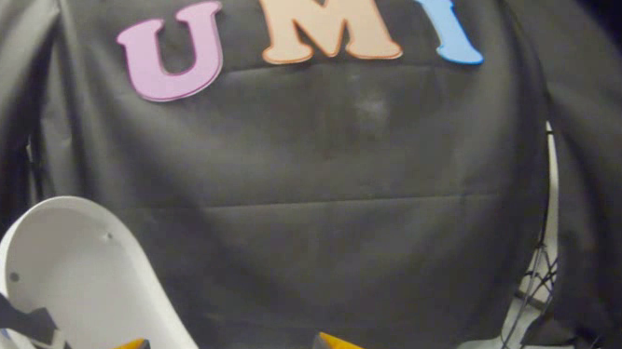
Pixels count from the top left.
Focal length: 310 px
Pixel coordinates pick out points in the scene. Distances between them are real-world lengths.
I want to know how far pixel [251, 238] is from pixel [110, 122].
About 0.569m
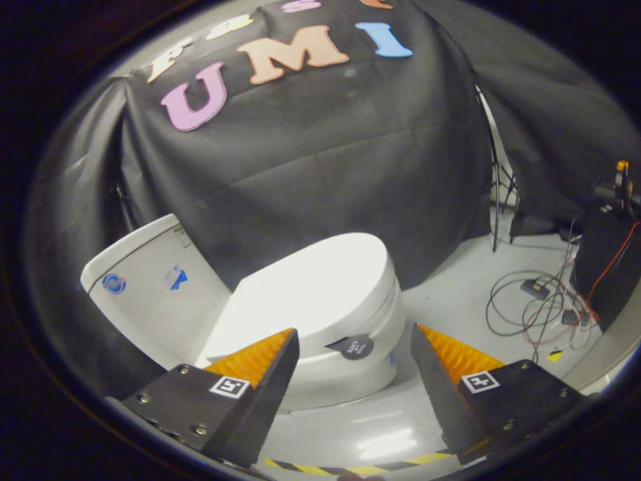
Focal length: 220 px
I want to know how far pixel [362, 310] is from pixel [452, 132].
About 0.844m
